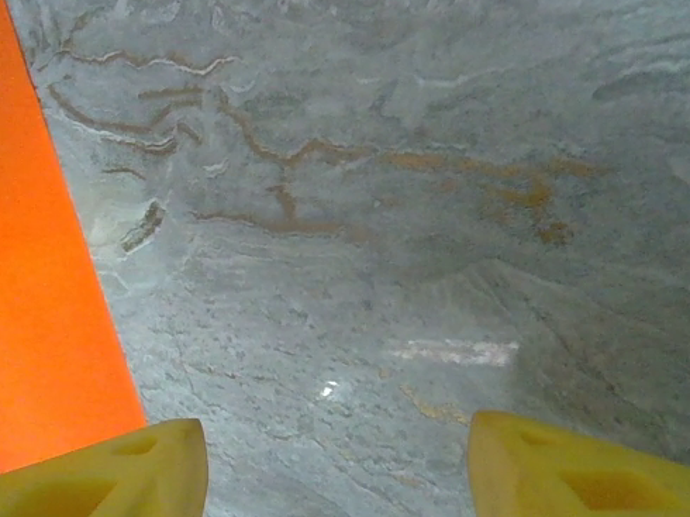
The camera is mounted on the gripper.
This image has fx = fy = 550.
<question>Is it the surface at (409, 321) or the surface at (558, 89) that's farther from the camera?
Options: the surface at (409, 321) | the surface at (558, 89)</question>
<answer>the surface at (409, 321)</answer>
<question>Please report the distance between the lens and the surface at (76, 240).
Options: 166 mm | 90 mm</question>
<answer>166 mm</answer>
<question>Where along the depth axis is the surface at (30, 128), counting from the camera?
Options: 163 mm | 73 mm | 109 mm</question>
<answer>163 mm</answer>
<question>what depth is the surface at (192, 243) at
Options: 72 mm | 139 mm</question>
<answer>139 mm</answer>
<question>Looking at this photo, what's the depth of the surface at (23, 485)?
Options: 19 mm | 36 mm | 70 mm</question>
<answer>70 mm</answer>
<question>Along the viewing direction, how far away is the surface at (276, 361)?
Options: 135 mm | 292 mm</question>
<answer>135 mm</answer>
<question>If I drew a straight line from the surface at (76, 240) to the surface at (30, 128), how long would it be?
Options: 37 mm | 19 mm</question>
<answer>37 mm</answer>
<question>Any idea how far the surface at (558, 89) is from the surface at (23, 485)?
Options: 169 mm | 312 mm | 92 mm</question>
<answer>92 mm</answer>
